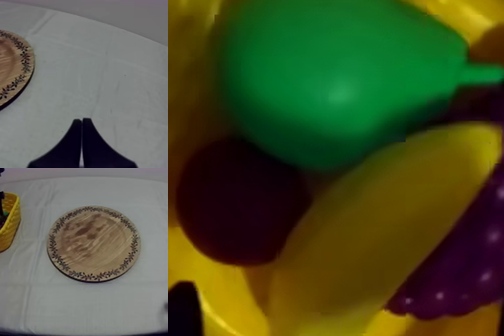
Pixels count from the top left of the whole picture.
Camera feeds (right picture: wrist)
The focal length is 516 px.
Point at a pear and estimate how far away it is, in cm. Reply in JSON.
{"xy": [328, 66], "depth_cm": 15.4}
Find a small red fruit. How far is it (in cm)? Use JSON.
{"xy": [236, 199], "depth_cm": 18.3}
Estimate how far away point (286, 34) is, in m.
0.153
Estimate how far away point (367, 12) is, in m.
0.158
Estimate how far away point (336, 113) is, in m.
0.157
